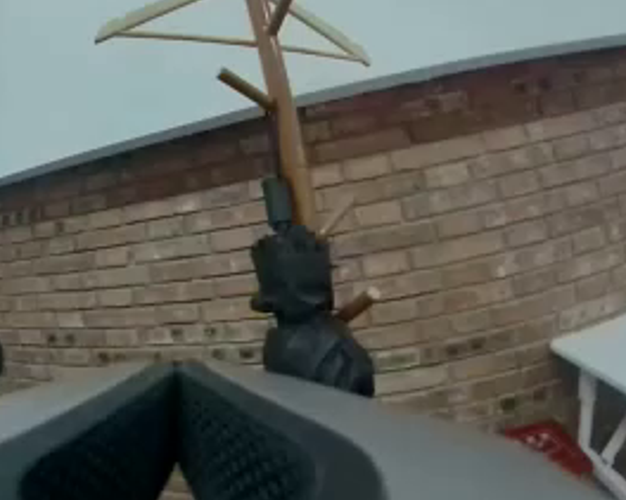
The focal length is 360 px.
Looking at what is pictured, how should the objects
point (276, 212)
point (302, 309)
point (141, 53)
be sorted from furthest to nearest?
point (141, 53) → point (276, 212) → point (302, 309)

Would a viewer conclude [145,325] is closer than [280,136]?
No

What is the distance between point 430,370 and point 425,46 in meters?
0.74

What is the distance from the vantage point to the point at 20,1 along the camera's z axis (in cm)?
69.1

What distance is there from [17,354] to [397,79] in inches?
54.16

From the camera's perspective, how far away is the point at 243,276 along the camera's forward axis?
2.962ft

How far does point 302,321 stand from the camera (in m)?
0.39

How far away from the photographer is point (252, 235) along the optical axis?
2.939 ft

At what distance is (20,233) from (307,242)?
1028mm

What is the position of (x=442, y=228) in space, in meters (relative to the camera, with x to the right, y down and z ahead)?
(0.309, -0.045, 0.900)

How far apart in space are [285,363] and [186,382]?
277 mm

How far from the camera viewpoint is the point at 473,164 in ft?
2.92

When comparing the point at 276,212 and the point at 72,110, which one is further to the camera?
the point at 72,110

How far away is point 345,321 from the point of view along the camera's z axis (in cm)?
41.7

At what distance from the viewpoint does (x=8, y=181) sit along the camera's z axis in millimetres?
779

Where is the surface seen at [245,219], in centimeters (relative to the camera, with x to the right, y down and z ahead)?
(-16.5, -7.5, 89.3)

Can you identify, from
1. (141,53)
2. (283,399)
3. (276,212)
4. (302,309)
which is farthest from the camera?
(141,53)

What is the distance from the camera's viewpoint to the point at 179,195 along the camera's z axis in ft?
2.91

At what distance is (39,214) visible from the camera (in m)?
0.88

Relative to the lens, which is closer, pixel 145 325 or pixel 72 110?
pixel 72 110

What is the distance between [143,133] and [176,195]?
200 mm

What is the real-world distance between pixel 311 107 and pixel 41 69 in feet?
2.53

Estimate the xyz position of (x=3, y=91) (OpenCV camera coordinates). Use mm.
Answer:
(-885, -458, 713)
